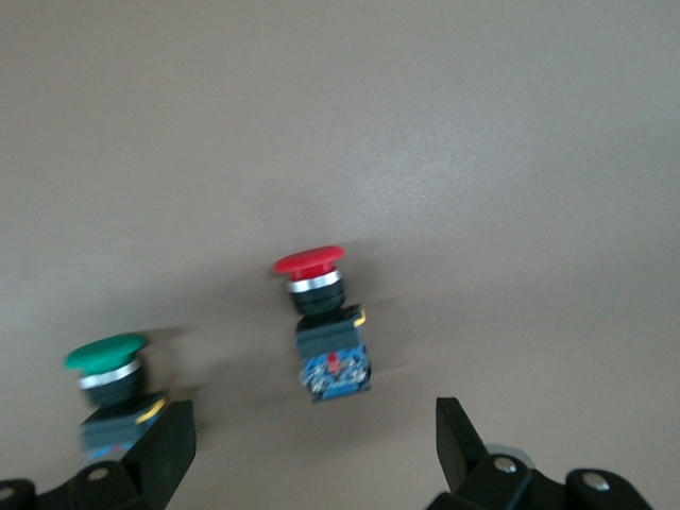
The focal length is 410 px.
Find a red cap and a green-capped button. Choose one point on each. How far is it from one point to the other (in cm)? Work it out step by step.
Red cap: pixel (308, 265), depth ≈ 21.9 cm
Green-capped button: pixel (107, 355), depth ≈ 22.2 cm
Gap in the image plane ≈ 12.0 cm
Depth gap = 22.2 − 21.9 = 0.3 cm
Total distance = √(gap in the image plane² + depth gap²) = √(12.0² + 0.3²) = 12.0 cm
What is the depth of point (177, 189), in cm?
24.1
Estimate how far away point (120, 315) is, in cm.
24.6
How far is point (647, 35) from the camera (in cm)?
23.4
